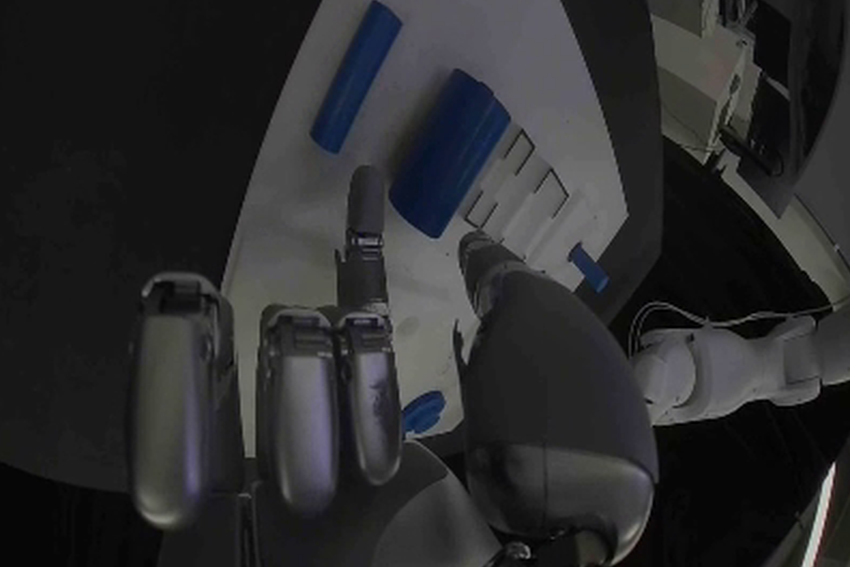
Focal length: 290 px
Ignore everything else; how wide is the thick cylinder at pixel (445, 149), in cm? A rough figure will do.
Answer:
Roughly 3 cm
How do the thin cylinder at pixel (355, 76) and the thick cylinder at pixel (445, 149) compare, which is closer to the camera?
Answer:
The thin cylinder
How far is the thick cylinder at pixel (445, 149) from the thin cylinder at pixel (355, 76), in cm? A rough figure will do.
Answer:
Roughly 5 cm
